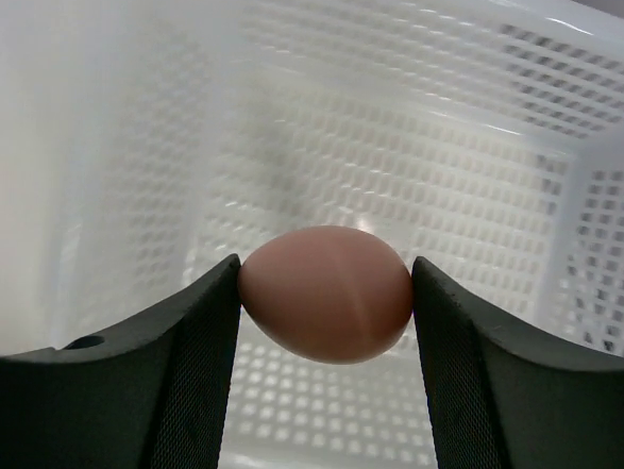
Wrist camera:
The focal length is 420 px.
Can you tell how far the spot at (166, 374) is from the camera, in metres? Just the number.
0.085
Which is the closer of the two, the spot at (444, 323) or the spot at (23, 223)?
spot at (444, 323)
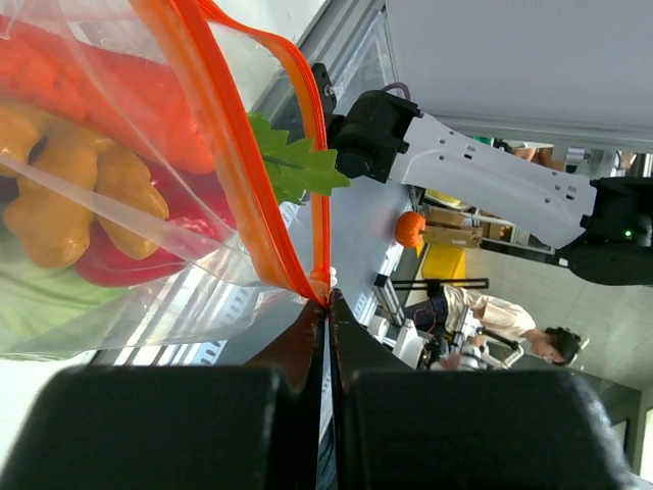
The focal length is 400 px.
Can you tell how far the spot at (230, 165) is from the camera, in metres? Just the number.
0.079
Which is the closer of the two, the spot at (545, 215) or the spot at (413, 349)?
spot at (545, 215)
